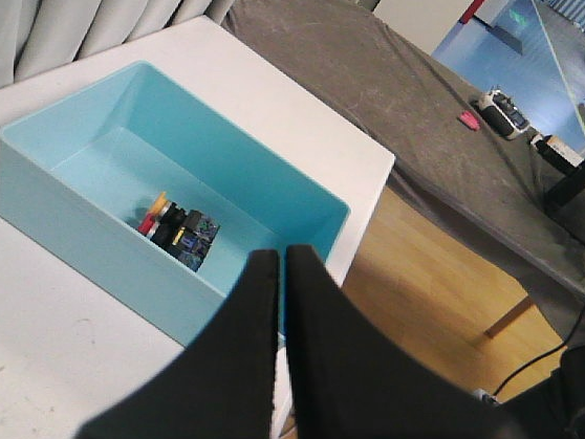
Locate any box and estimate the distance from the camera (millimetres).
(90, 253), 484 mm
Find the distance between the floor at (446, 272) and the camera. Answer in millimetres. No need to be exact.
Close to 2339 mm.
Camera distance of point (284, 75)? Answer in millimetres. No need to be exact.
Point (284, 75) sits about 1032 mm away.
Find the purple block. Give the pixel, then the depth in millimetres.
This image doesn't seem to have a purple block in it.
